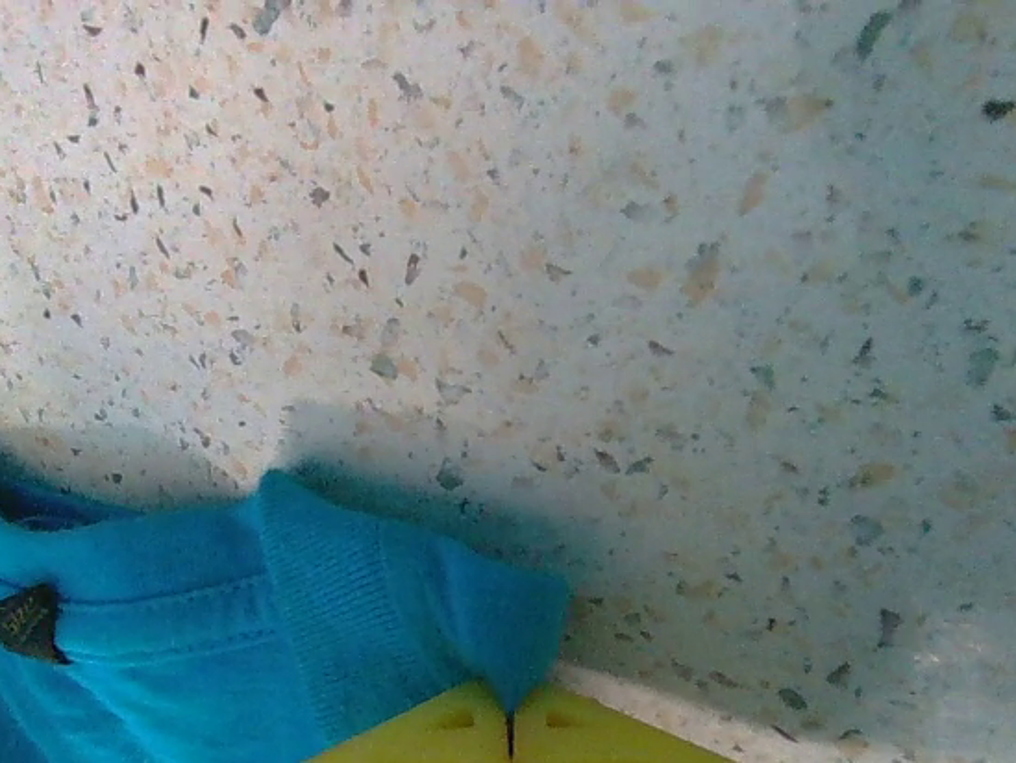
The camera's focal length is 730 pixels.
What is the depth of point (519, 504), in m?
0.094
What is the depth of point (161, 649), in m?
0.115
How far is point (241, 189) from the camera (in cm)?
9.6
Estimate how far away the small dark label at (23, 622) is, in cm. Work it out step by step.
Physical span ≈ 1.1 cm
Edges: (19, 592), (28, 656)
Span in the image = √((28 - 19)² + (656 - 592)²) = 65 px
Depth = focal length × physical span / span in the image = 730 × 1.1 / 65 = 12.4 cm
